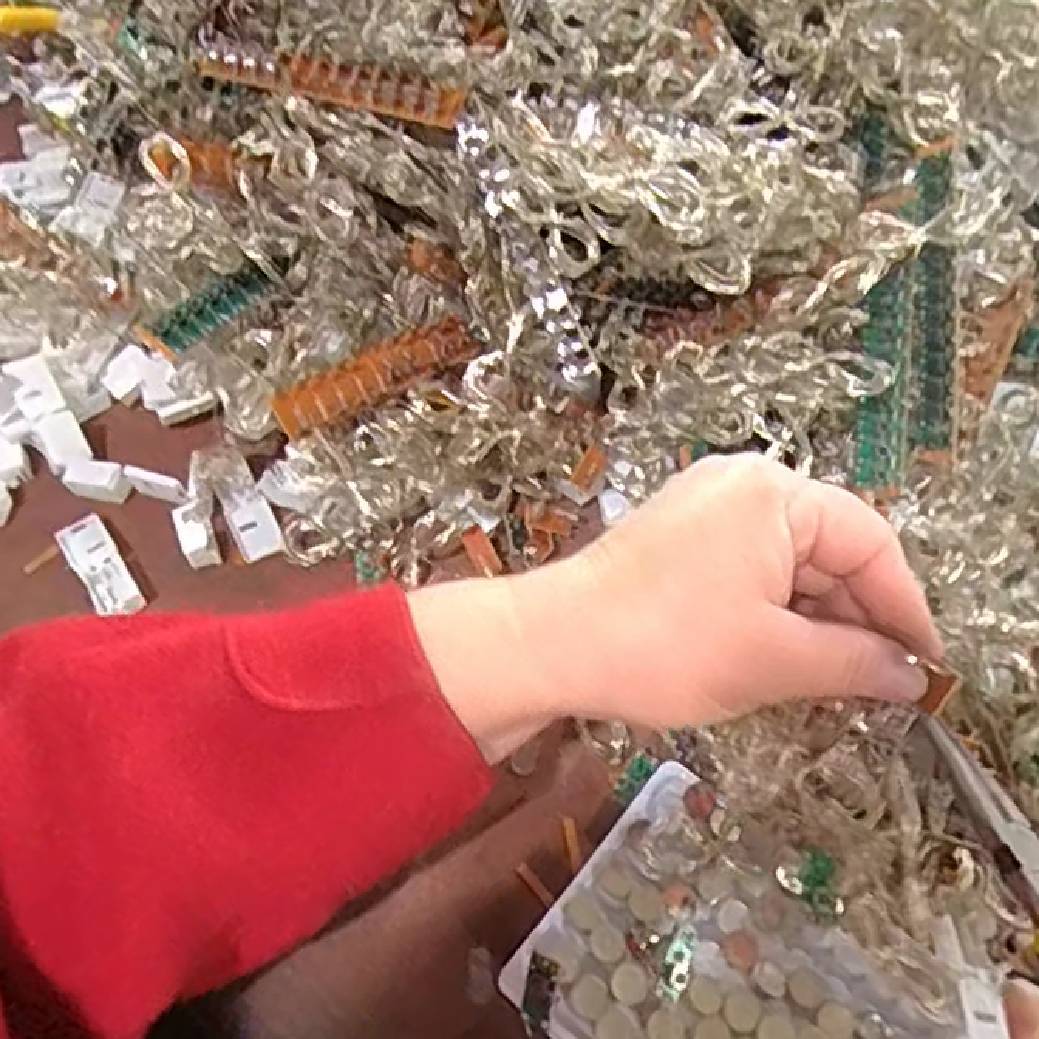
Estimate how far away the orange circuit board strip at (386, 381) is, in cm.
41.2
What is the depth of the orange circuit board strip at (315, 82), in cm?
41.3
